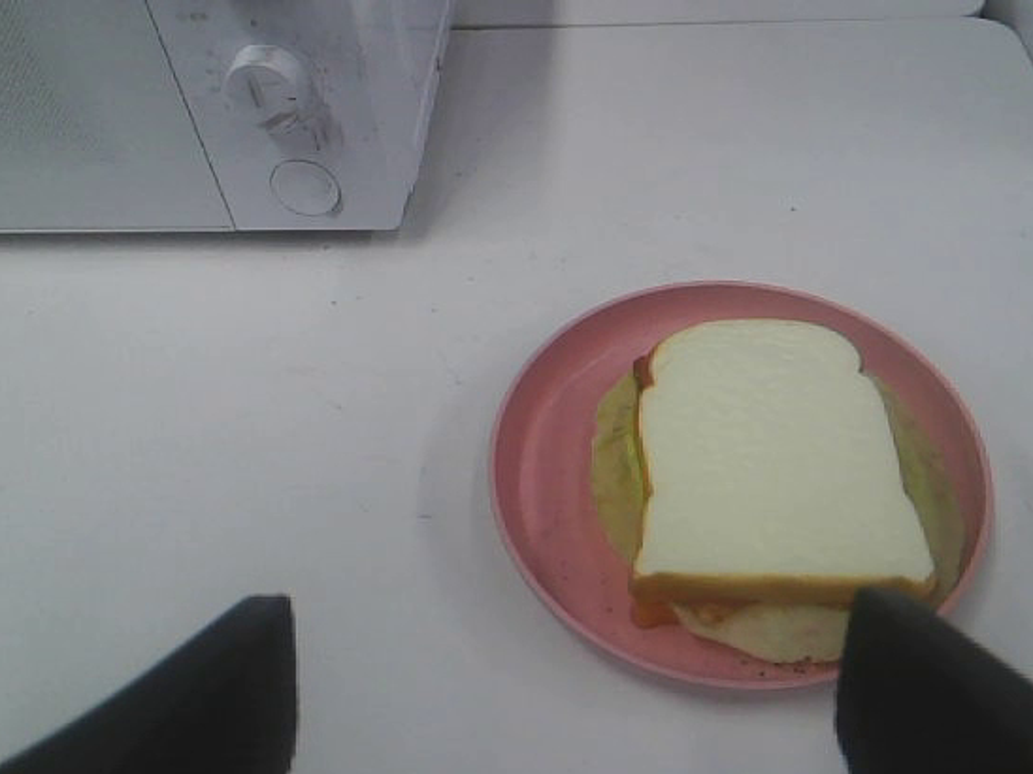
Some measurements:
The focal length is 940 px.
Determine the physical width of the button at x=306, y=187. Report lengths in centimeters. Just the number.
3.5
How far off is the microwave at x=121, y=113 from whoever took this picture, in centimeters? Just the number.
47.2
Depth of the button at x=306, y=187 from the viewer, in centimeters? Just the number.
50.1
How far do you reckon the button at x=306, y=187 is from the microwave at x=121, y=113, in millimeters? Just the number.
93
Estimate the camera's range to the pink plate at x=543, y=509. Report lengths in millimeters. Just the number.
415
